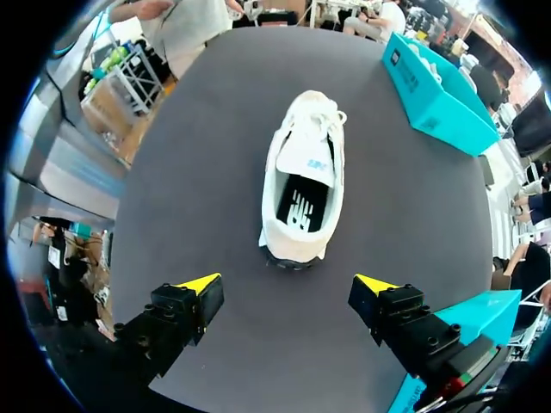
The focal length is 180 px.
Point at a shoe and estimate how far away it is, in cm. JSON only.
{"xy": [303, 193], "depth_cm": 24.3}
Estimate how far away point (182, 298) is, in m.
0.068
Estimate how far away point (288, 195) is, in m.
0.241
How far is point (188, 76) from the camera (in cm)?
36.8
